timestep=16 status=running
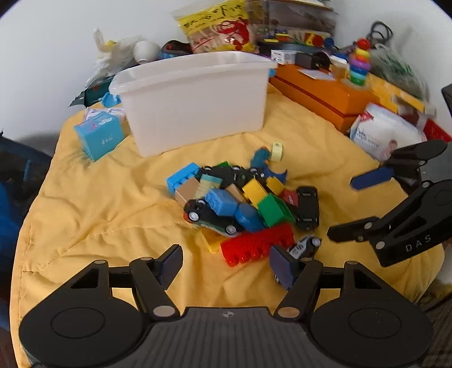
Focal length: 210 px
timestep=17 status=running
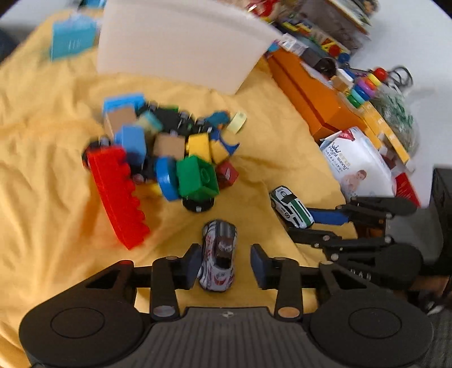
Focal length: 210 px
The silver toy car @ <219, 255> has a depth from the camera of 161 millimeters.
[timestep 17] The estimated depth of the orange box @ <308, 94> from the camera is 404 millimeters.
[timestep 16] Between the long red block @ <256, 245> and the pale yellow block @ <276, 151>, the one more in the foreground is the long red block.
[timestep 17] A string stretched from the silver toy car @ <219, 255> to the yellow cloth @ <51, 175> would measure 162 millimeters.
